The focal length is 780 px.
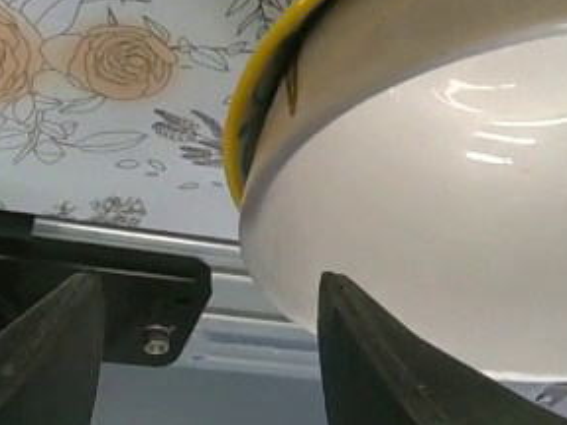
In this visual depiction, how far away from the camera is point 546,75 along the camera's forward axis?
170 millimetres

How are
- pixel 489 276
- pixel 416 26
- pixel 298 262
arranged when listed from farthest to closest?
pixel 489 276 > pixel 298 262 > pixel 416 26

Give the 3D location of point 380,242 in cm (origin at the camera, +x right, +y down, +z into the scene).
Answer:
(2.1, 0.7, 17.6)

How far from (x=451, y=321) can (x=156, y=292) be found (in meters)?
0.135

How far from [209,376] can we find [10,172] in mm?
161

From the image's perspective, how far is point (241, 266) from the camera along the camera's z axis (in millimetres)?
285

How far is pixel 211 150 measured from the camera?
232 millimetres

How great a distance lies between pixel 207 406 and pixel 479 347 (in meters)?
0.225

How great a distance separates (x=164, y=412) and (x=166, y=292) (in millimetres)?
119

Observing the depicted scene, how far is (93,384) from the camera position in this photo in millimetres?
134

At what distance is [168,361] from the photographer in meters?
0.333

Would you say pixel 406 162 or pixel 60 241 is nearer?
pixel 406 162

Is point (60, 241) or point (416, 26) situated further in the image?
point (60, 241)

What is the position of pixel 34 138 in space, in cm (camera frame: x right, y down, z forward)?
(-7.3, -2.2, 22.0)

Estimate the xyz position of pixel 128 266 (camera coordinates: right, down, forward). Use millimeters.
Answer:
(-56, 19, 275)

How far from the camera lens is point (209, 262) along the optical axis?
0.283 metres

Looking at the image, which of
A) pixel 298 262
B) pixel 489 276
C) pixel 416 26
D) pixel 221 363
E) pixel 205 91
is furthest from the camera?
pixel 221 363

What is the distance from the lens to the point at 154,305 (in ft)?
0.967

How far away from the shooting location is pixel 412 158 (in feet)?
0.583

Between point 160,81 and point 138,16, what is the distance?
0.074 feet

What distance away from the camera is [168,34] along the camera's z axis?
19.5 cm

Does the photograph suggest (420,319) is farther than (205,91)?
No

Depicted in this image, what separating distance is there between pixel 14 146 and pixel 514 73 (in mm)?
139
